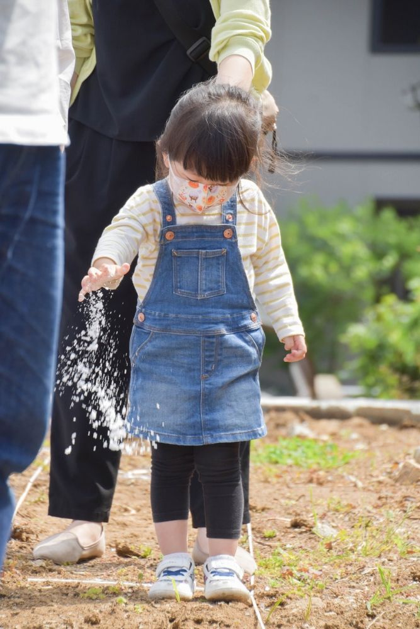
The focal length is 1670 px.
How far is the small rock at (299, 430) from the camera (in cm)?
912.5
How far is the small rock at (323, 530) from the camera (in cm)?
566.8
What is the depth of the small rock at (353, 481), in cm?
713.7
